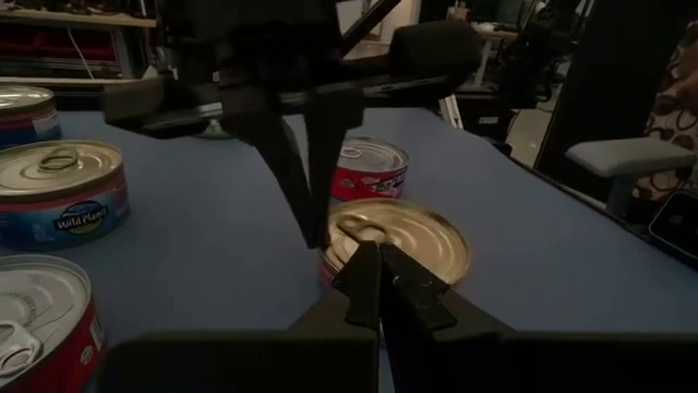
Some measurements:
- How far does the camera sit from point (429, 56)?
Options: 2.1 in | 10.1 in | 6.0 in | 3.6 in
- 6.0 in
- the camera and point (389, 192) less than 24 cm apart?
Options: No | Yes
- No
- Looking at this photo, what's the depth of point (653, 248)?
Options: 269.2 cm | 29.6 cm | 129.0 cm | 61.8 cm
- 29.6 cm
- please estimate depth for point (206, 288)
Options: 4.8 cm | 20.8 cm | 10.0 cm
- 20.8 cm
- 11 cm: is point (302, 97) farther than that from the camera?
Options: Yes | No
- Yes
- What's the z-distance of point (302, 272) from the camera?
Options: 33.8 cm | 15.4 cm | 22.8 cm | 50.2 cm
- 22.8 cm
